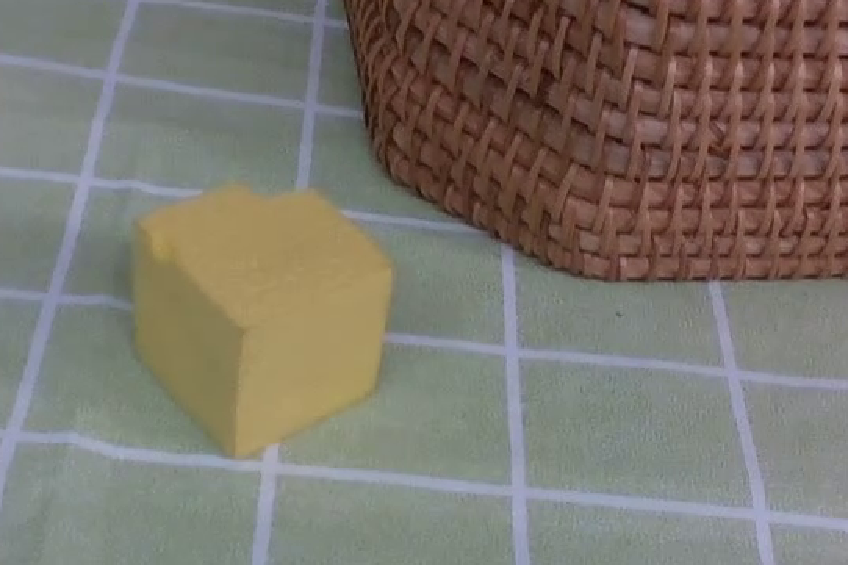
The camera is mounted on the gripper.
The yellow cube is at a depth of 247 millimeters.
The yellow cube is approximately 50 millimeters in width.
